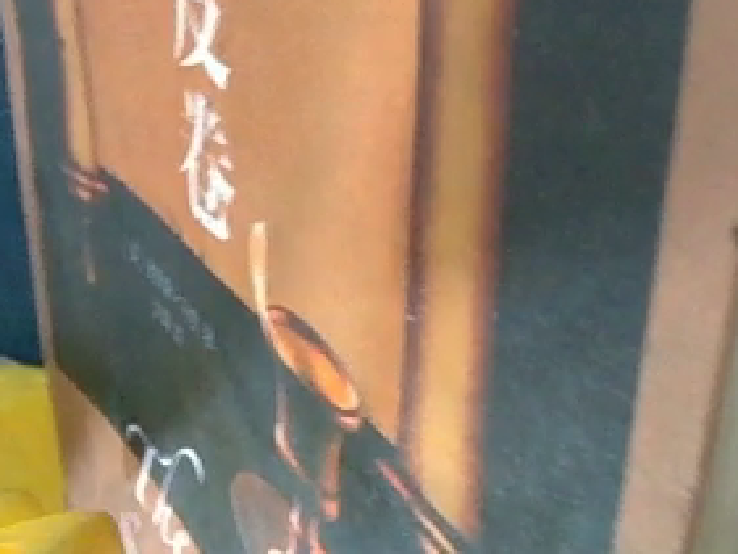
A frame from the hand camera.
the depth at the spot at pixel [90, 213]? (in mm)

The camera is 145 millimeters from the spot at pixel [90, 213].

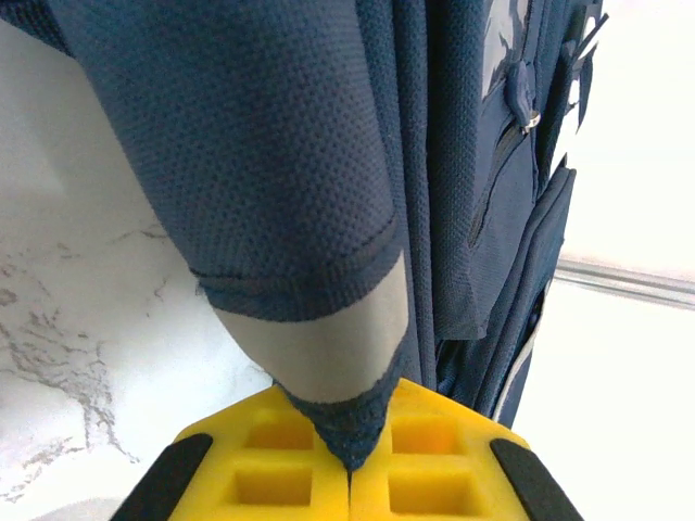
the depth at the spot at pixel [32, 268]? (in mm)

The camera is 103 millimeters from the spot at pixel [32, 268].

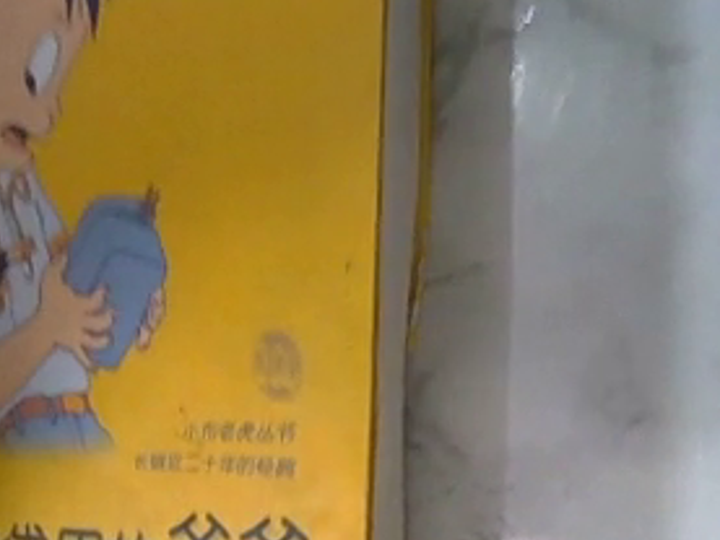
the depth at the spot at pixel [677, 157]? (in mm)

The camera is 126 millimeters from the spot at pixel [677, 157].

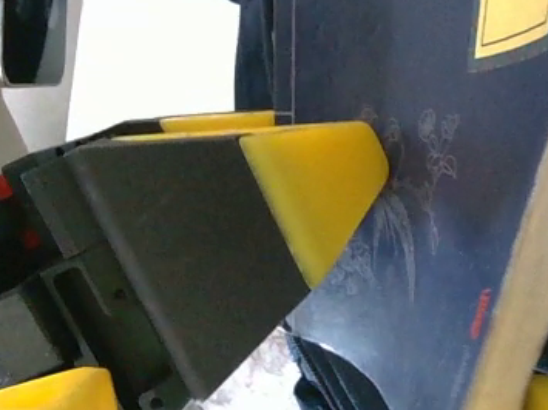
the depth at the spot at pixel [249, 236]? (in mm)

The camera is 123 millimeters from the spot at pixel [249, 236].

